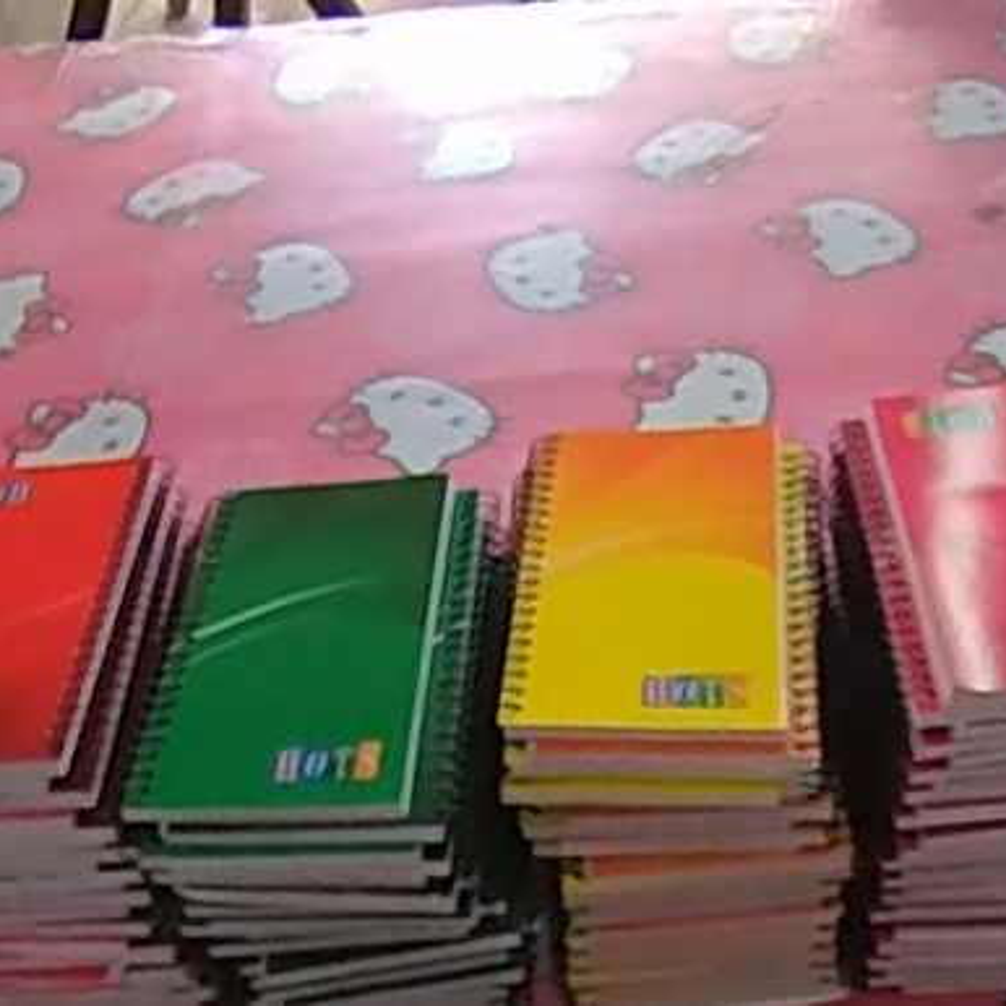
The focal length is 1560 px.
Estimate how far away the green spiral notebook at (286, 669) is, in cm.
47.5
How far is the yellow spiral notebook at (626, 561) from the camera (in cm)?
48.6
